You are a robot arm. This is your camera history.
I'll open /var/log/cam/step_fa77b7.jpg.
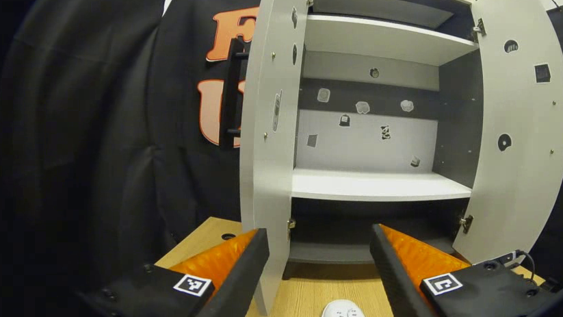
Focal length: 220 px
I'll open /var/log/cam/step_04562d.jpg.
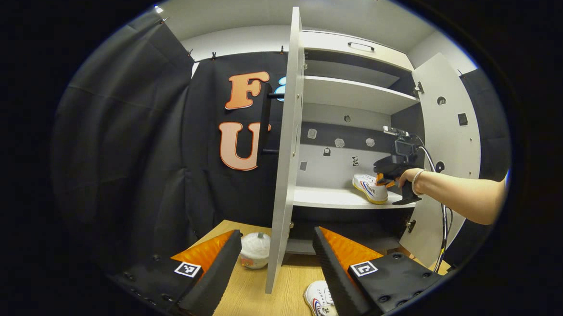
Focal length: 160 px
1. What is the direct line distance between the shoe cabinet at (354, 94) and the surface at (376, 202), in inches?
16.8 inches.
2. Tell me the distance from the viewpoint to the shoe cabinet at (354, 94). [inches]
18.9 inches.
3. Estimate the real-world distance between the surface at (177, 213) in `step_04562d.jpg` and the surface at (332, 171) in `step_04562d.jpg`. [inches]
32.8 inches.
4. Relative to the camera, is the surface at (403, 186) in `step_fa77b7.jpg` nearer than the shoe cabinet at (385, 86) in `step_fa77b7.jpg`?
Yes.
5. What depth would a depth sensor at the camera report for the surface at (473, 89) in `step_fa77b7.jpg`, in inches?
13.9 inches.
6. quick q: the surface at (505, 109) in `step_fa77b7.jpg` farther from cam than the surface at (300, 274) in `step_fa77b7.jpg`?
No.
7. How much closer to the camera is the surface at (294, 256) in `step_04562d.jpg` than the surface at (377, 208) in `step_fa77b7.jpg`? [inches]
5.0 inches.
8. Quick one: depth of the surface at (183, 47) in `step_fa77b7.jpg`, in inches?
31.1 inches.
